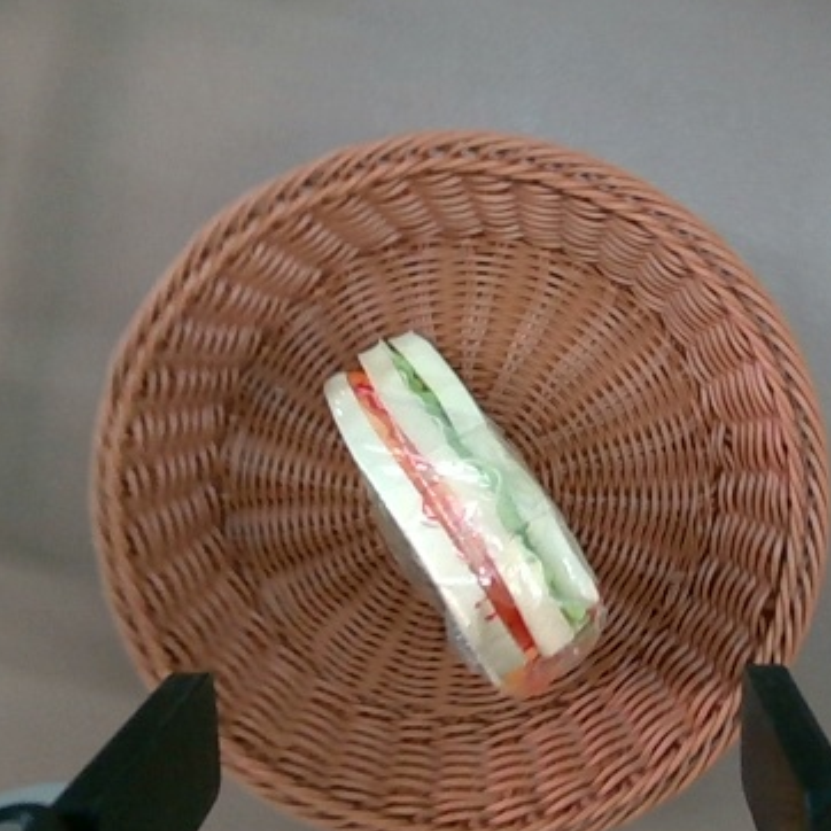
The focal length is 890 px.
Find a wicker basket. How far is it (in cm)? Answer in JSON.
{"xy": [237, 478], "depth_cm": 39.6}
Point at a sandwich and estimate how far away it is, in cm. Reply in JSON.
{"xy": [464, 510], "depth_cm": 31.2}
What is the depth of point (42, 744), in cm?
41.6
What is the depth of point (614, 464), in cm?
39.3
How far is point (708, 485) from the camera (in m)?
0.397
